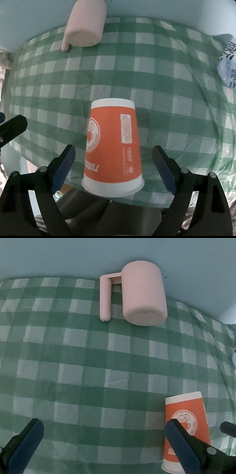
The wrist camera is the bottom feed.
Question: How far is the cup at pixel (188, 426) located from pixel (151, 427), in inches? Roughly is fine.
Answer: ~3 in.

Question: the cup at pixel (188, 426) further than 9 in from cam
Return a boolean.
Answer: False

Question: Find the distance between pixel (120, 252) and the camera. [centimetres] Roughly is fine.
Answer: ~20 cm.

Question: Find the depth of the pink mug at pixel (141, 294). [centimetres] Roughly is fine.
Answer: ~20 cm.

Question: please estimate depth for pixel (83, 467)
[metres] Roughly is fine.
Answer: ~0.17 m.

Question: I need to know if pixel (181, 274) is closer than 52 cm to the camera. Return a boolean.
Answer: True

